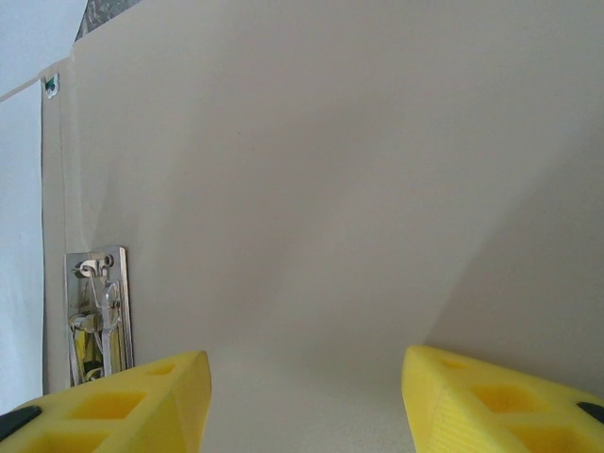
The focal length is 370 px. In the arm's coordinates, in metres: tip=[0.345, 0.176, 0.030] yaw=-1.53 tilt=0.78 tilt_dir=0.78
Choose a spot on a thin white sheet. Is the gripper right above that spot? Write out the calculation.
Thin white sheet: at (22, 260)
Spot straight below the gripper: (337, 353)
Offset right in the image ≈ -0.213 m
Offset up in the image ≈ 0.032 m
Image right, in the arm's axes = (cos(yaw), sin(yaw)) = (cos(-1.53), sin(-1.53)) = (0.041, -0.999)
Image up, in the arm's axes = (-sin(yaw), cos(yaw)) = (0.999, 0.041)
Move = offset right · image right + offset up · image up = -0.213 · (0.041, -0.999) + 0.032 · (0.999, 0.041) = (0.023, 0.214) m
Goal = tip + move = (0.345, 0.176) + (0.023, 0.214) = (0.368, 0.390) m
Distance to move = √(0.023² + 0.214²) = 0.215 m
Lined up (within 0.02 m)? 0.215 ≥ 0.02, so no
